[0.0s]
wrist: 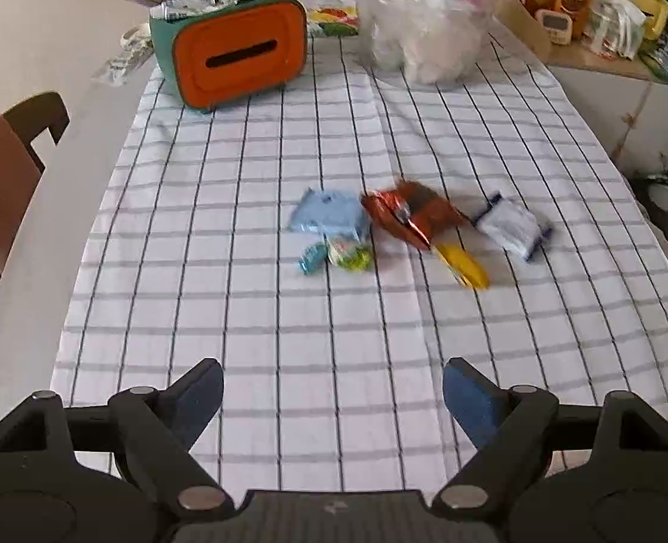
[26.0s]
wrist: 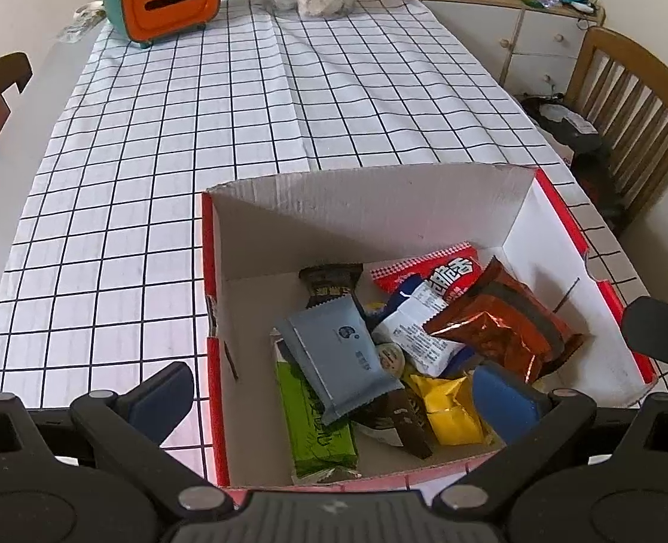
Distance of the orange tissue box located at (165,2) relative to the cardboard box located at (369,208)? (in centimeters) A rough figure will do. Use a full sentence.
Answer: The 3D distance between the cardboard box located at (369,208) and the orange tissue box located at (165,2) comes to 59 cm.
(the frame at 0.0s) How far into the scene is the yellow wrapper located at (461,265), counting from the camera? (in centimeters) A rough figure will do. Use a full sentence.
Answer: The z-distance from the camera to the yellow wrapper located at (461,265) is 40 cm.
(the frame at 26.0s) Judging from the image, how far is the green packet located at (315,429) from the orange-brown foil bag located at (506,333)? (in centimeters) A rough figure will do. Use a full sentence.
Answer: The distance of the green packet located at (315,429) from the orange-brown foil bag located at (506,333) is about 14 cm.
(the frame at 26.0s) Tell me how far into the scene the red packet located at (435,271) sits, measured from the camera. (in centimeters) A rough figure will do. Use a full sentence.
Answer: From where the picture was taken, the red packet located at (435,271) is about 38 cm away.
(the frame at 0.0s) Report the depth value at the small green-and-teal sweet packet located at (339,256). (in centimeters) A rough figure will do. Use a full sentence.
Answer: The small green-and-teal sweet packet located at (339,256) lies at roughly 43 cm from the camera.
